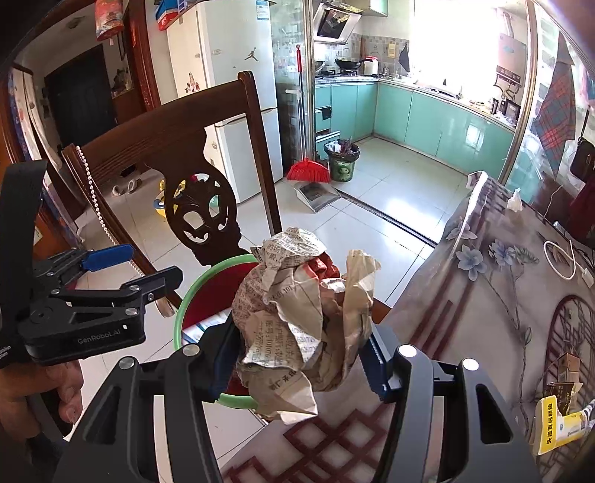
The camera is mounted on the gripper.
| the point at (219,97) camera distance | 372 mm |
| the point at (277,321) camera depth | 85 mm |
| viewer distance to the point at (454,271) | 257 mm |
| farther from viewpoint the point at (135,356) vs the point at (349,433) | The point at (135,356) |
